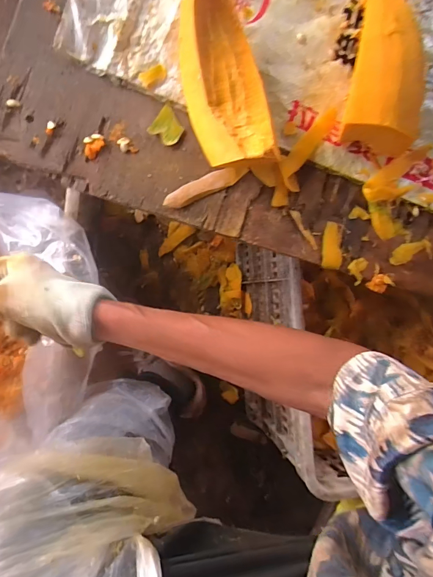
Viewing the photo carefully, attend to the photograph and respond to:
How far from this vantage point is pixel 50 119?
395mm

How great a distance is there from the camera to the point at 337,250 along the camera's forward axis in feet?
1.498

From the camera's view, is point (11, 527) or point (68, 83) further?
point (68, 83)

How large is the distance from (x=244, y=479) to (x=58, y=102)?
0.745 meters

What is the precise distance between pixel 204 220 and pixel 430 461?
0.302m

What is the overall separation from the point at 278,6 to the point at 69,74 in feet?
0.844

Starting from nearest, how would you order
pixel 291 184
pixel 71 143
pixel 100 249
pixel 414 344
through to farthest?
pixel 71 143, pixel 291 184, pixel 414 344, pixel 100 249

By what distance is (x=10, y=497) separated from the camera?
0.320 meters

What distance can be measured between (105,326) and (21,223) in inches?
8.82

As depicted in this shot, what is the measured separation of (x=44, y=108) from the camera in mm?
396

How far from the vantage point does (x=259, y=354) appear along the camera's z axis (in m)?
0.310

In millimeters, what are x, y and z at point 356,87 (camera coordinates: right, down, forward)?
(152, -220, 426)

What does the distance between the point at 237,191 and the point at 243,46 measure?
5.96 inches

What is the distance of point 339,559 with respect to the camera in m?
0.286

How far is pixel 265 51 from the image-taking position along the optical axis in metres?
0.448

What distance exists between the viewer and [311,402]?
32.2cm

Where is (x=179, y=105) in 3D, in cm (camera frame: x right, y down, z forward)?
(-4.1, -20.3, 42.6)

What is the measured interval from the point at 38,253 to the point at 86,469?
251 millimetres

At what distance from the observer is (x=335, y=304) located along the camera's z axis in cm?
71.2

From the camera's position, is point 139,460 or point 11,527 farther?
point 139,460

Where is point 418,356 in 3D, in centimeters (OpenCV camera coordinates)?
(33.9, 11.5, 66.7)

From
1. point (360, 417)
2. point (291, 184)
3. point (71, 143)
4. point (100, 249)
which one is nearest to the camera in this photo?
point (360, 417)

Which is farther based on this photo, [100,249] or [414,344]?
[100,249]
